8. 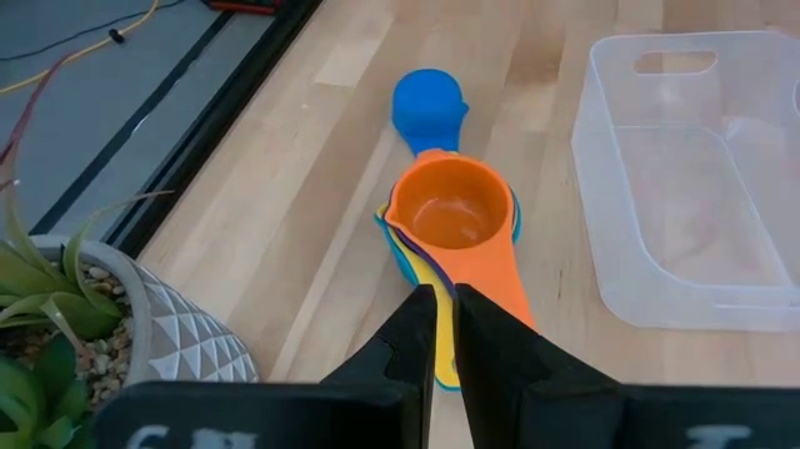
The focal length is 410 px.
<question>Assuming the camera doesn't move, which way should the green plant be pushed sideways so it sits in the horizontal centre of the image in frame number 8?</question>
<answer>Right</answer>
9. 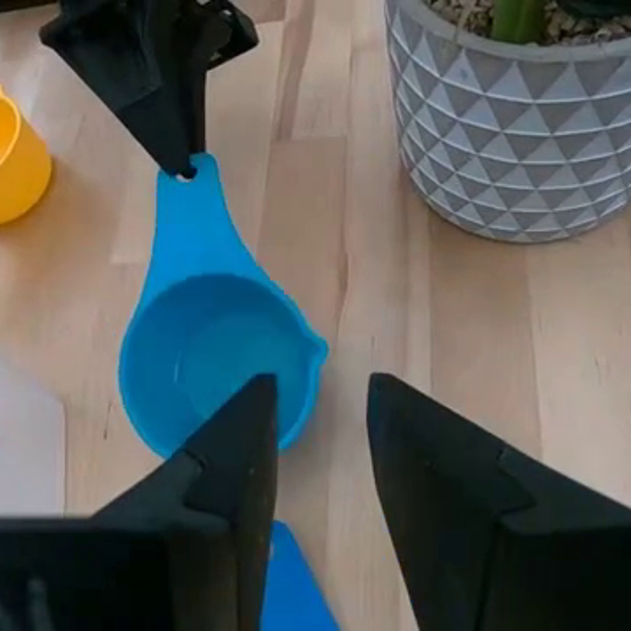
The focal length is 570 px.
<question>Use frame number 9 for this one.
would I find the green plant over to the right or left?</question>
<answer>Right</answer>
